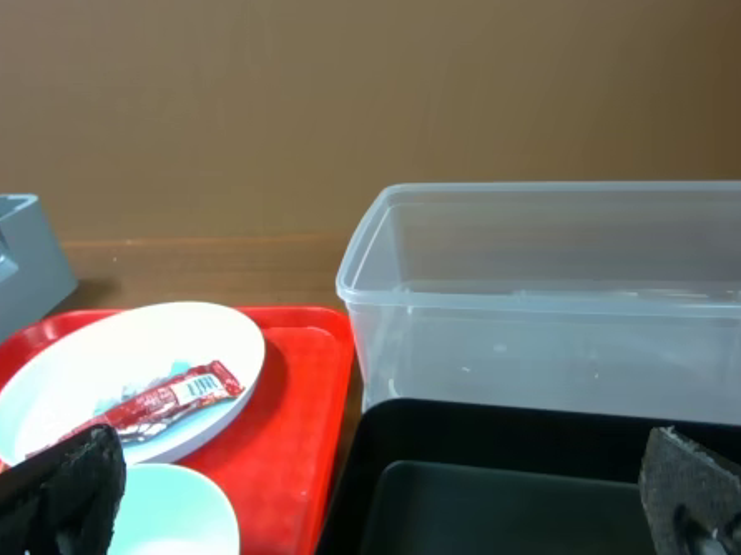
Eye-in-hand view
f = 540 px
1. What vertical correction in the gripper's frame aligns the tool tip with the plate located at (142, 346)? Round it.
The up/down offset of the plate located at (142, 346) from the tool axis, in the end effector's frame, is 18 centimetres down.
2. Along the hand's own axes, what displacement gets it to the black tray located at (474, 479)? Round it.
Go 5 centimetres right, 17 centimetres down and 15 centimetres forward.
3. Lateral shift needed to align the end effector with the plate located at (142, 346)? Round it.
Something like 20 centimetres left.
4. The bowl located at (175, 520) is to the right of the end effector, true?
nope
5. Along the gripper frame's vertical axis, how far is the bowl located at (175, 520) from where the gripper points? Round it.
The TCP, moving up or down in the gripper frame to center on the bowl located at (175, 520), needs to go 16 centimetres down.
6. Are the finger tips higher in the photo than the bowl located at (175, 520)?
Yep.
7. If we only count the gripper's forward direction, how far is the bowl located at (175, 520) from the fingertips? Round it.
Roughly 11 centimetres.
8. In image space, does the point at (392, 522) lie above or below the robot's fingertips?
The point at (392, 522) appears below the robot's fingertips in the image.
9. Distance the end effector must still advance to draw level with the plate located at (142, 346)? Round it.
29 centimetres.
